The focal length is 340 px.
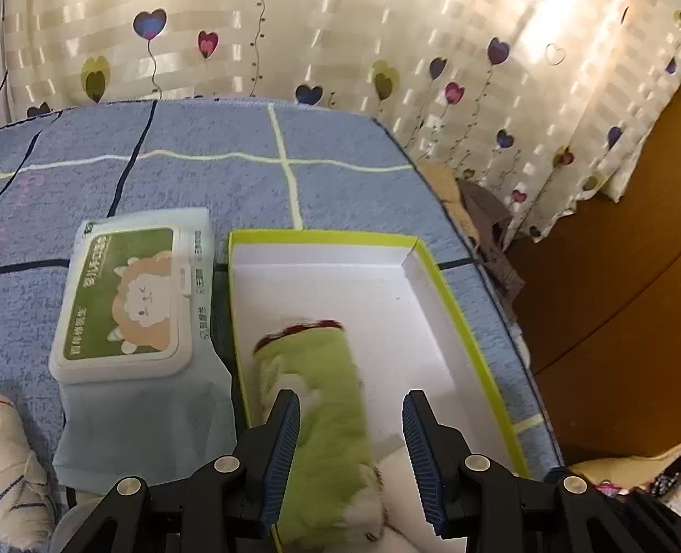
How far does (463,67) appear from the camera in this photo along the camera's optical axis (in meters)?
0.539

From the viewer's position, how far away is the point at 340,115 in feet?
1.537

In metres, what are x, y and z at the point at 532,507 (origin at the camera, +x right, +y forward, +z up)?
(0.046, 0.056, -0.053)

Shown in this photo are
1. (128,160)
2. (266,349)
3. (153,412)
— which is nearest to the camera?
(153,412)

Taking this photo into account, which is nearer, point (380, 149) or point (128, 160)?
point (128, 160)

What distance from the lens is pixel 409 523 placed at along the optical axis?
121mm

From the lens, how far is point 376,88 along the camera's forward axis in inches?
21.41

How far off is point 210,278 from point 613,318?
36.76 inches

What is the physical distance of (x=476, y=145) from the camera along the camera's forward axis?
0.723 m

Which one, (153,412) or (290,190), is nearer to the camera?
(153,412)

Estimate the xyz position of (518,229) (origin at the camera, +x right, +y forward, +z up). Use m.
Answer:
(0.504, 0.857, 0.144)

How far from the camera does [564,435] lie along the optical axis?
2.551 feet

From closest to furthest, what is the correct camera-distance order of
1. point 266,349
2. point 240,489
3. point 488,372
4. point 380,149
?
point 240,489 < point 266,349 < point 488,372 < point 380,149

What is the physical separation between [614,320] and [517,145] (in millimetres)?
517

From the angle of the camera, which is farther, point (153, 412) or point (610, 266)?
point (610, 266)

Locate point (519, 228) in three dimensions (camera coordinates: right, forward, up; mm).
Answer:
(503, 848, 148)

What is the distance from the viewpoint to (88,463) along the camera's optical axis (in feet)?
0.308

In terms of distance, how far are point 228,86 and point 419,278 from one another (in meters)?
0.463

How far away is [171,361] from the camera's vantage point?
112 mm

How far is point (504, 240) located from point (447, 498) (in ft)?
3.090

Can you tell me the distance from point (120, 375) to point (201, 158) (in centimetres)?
27.4

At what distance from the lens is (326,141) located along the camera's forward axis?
40.5 cm

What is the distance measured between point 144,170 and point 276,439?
0.999 feet
